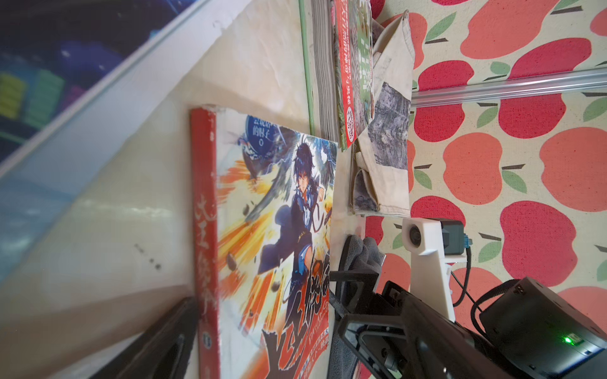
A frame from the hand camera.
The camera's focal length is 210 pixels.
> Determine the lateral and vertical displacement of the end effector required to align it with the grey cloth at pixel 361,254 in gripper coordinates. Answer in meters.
right 0.112 m, down 0.191 m
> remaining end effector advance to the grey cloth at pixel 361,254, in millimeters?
230 mm
